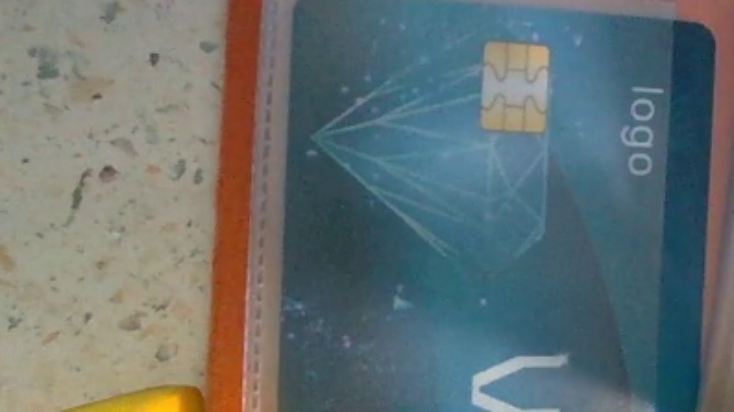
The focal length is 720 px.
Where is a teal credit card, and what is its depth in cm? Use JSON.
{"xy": [498, 163], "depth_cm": 8.8}
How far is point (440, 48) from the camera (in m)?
0.09
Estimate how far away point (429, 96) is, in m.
0.09
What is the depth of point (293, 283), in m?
0.09
